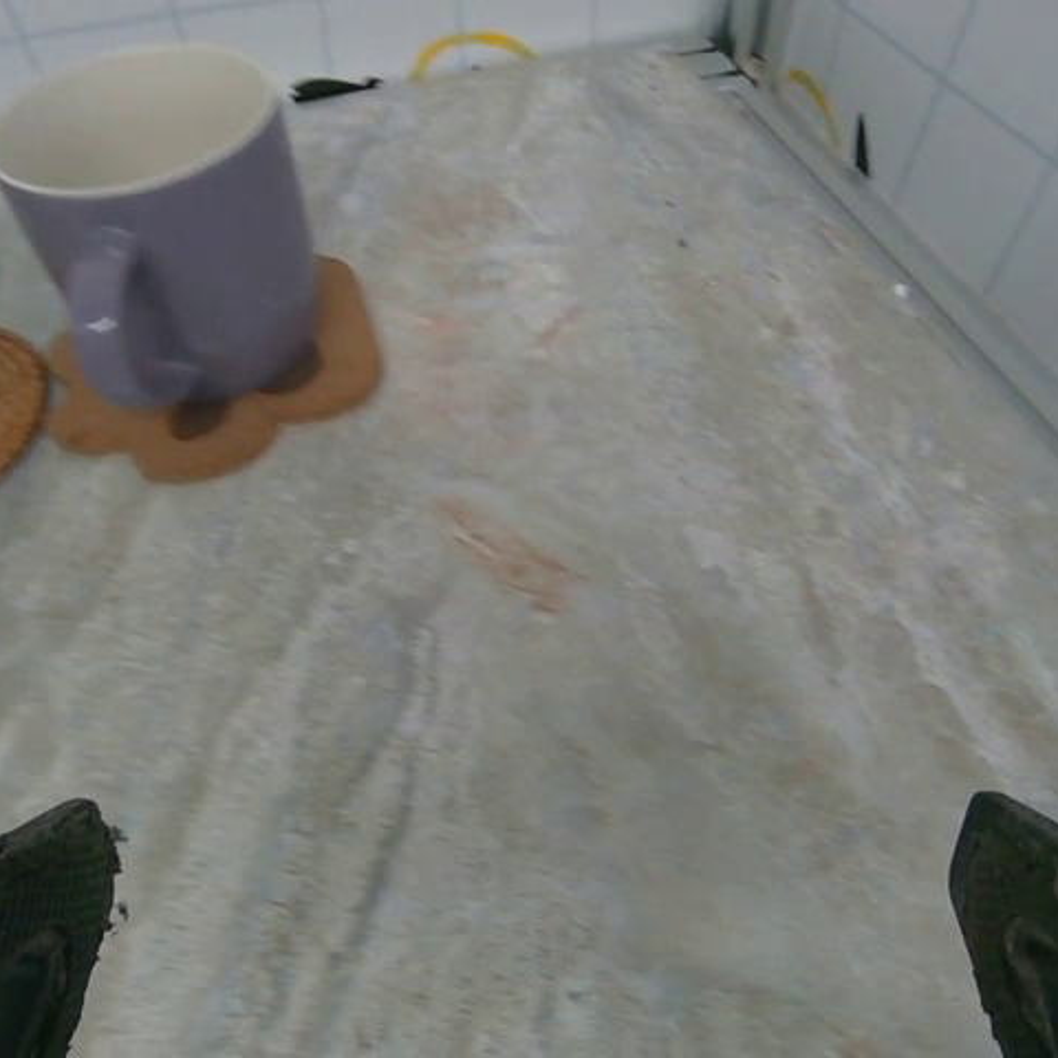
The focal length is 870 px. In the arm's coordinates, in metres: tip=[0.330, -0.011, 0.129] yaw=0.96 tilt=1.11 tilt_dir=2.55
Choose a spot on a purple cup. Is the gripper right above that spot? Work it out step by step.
Purple cup: at (190, 236)
Spot straight below the gripper: (550, 1017)
Gap right in the picture ≈ -0.098 m
Gap up in the picture ≈ 0.184 m
Picture right, in the arm's axes = (cos(yaw), sin(yaw)) = (cos(0.96), sin(0.96)) = (0.574, 0.819)
Picture up, in the arm's axes = (-sin(yaw), cos(yaw)) = (-0.819, 0.574)
Move = gap right * picture right + gap up * picture up = -0.098 * (0.574, 0.819) + 0.184 * (-0.819, 0.574) = (-0.207, 0.025) m
New position = tip + move = (0.330, -0.011) + (-0.207, 0.025) = (0.123, 0.014) m
Length of the move = sqrt((-0.207)^2 + 0.025^2) = 0.209 m
Lined up (within 0.02 m)? 0.209 >= 0.02, so no
